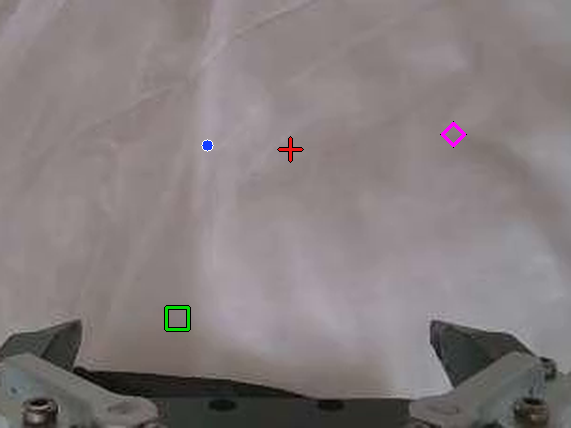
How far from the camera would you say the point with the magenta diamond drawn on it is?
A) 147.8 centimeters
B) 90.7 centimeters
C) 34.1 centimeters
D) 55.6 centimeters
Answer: C
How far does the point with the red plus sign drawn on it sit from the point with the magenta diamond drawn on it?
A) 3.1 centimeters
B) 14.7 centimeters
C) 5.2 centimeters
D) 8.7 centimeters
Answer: D
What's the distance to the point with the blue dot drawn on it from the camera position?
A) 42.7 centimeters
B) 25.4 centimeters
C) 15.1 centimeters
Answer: A
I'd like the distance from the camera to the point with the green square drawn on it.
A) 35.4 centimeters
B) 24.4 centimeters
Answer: A
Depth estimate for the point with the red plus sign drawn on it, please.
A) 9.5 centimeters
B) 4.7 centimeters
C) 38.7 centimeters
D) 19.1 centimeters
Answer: C
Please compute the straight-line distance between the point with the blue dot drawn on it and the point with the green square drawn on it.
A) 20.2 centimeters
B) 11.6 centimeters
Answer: B
